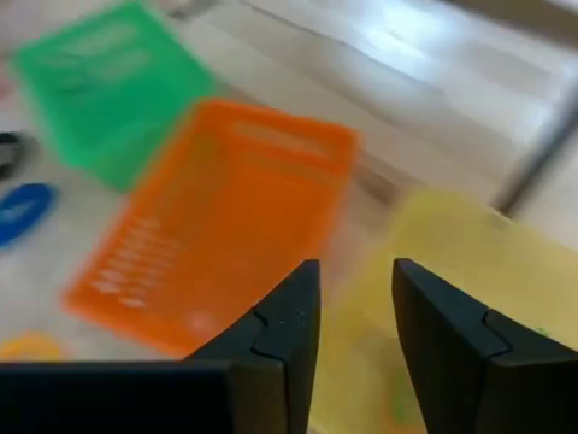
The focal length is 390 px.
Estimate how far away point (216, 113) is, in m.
0.260
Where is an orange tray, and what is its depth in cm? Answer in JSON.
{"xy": [228, 217], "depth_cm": 27.7}
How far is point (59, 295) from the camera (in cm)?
25.9
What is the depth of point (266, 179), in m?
0.290
